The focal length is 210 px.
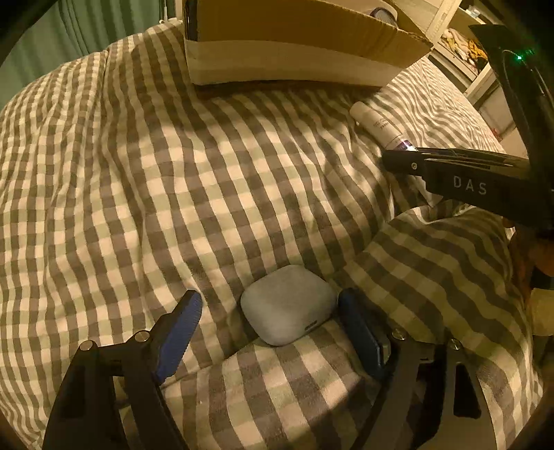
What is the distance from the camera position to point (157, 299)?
100 millimetres

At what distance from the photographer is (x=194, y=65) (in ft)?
0.365

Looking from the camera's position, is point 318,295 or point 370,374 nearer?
point 370,374

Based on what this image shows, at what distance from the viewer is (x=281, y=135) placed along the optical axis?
0.466 ft

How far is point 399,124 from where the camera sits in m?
0.171

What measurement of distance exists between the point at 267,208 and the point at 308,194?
2.9cm

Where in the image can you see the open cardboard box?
(287, 52)

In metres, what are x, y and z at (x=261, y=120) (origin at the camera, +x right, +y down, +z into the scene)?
(-0.006, -0.085, 0.141)

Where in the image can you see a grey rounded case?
[289, 305]

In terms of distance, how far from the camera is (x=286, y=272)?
11.5 centimetres

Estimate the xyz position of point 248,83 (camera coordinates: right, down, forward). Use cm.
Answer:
(-1.9, -13.5, 15.3)

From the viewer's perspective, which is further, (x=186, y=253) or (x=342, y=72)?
(x=342, y=72)

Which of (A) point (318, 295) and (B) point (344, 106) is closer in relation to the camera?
(A) point (318, 295)

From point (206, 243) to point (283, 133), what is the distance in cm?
9.6

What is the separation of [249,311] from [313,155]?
113mm

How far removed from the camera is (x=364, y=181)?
14.0cm

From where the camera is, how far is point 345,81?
164mm

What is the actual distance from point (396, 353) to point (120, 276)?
14.0 cm

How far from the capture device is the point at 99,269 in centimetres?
9.7

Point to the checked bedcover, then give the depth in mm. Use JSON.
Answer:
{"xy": [138, 172], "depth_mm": 110}
